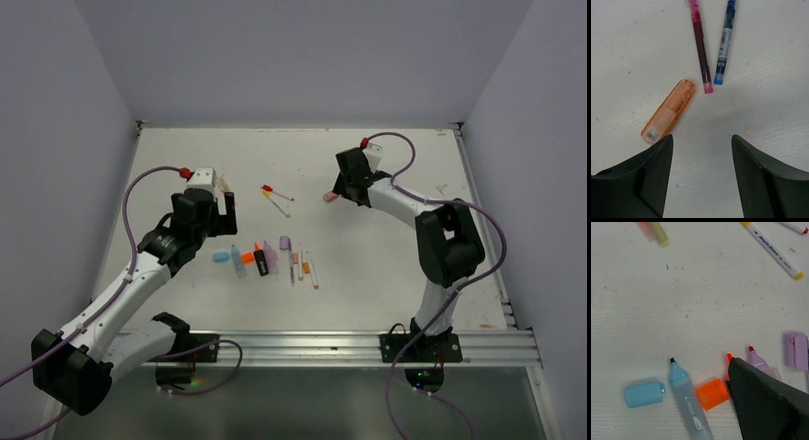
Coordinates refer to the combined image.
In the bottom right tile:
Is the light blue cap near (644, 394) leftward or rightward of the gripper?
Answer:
From what I can see, left.
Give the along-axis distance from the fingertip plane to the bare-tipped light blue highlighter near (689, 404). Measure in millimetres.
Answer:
Approx. 40 millimetres.
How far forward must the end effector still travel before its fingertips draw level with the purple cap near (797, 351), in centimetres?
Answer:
Approx. 8.8 centimetres.
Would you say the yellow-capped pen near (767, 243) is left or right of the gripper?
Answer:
right
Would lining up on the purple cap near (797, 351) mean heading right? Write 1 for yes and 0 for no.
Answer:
1
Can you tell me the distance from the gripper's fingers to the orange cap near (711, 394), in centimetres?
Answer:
Around 16.1 centimetres to the orange cap near (711, 394).
